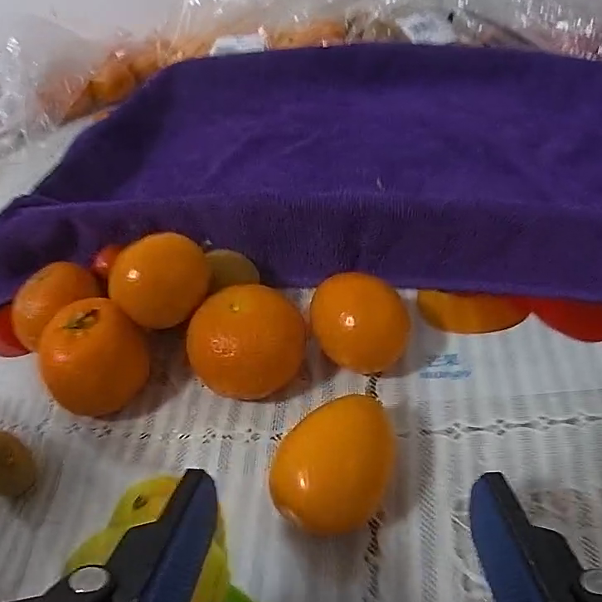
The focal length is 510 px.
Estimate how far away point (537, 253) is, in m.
0.18
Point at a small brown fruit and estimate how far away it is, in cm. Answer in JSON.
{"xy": [3, 464], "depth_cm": 14.3}
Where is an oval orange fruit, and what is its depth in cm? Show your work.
Location: (332, 464)
Edge pixels: (287, 518), (388, 417)
Apparent size = sqrt((388 - 287)^2 + (518 - 417)^2) = 143 px
Physical size ≈ 3.8 cm
Distance from the camera = focal length * physical size / apparent size = 510 * 3.8 / 143 = 13.6 cm
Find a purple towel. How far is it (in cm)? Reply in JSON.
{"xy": [381, 174], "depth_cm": 24.5}
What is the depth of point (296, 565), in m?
0.13
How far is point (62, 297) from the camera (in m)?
0.18
